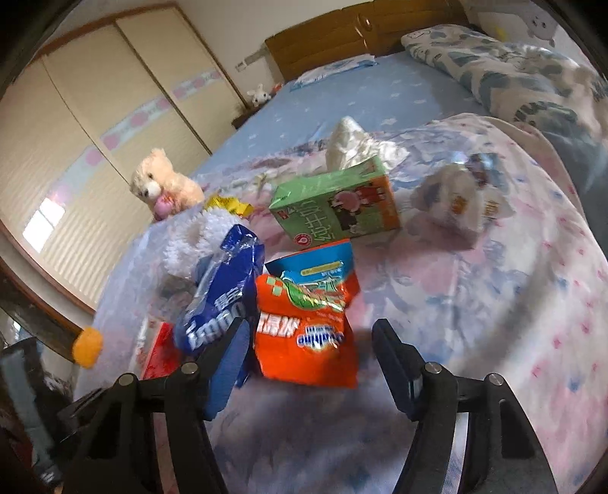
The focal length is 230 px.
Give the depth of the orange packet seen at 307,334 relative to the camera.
110 millimeters
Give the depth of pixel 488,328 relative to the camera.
86 millimeters
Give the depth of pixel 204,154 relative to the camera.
1670 millimeters
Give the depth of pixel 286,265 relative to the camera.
142 millimeters
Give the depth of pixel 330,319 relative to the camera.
113 millimeters
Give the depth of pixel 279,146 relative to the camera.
617 millimeters
